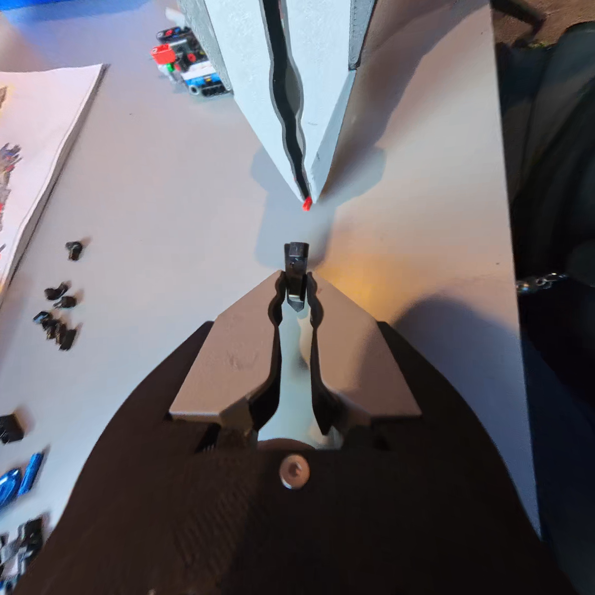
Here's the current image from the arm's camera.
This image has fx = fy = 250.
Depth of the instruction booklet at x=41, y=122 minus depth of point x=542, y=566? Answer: roughly 0.215 m
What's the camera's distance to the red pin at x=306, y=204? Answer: roughly 0.156 m
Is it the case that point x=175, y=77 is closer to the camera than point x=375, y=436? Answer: nope
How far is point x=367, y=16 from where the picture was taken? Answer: roughly 0.091 m
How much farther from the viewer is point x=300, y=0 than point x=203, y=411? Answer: roughly 0.029 m
